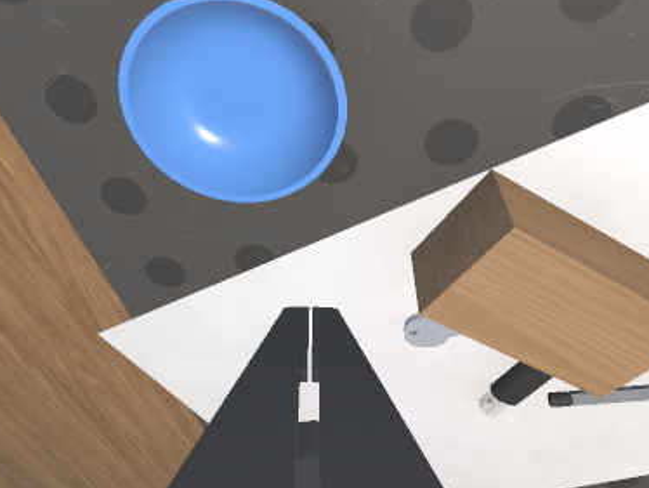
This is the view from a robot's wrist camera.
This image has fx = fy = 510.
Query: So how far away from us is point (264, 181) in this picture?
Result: approx. 20.0 cm
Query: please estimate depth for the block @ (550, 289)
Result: approx. 20.2 cm
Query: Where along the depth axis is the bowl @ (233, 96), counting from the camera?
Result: approx. 19.1 cm
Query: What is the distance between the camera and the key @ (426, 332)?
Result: approx. 27.6 cm
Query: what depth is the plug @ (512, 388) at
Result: approx. 29.0 cm
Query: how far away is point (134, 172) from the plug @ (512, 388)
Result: approx. 22.7 cm
